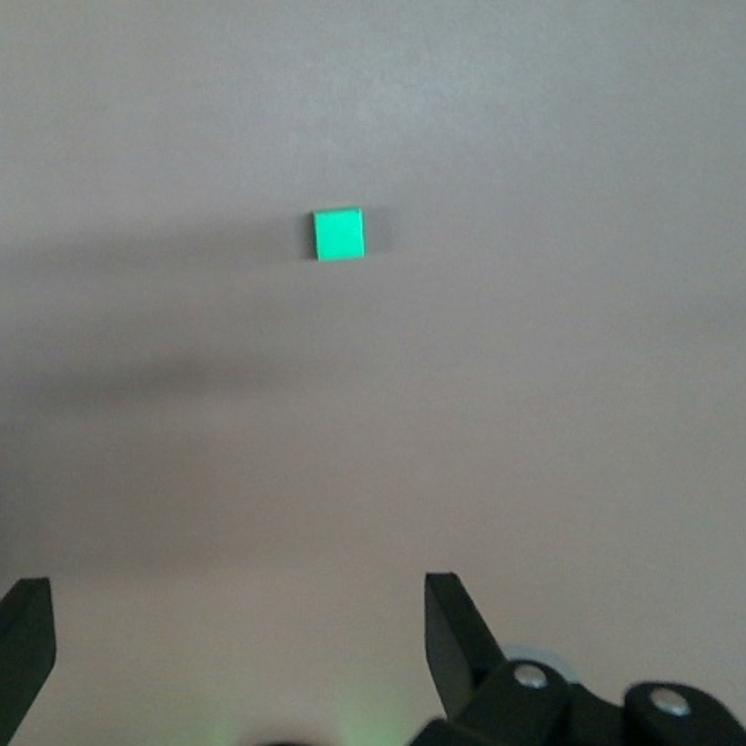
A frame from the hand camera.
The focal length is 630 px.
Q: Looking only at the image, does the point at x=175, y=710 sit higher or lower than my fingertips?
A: lower
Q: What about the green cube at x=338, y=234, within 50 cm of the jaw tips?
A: yes
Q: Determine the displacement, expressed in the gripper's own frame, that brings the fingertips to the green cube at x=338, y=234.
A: 5.7 cm to the right, 11.5 cm up and 32.6 cm forward
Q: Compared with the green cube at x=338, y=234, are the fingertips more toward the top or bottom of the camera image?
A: bottom
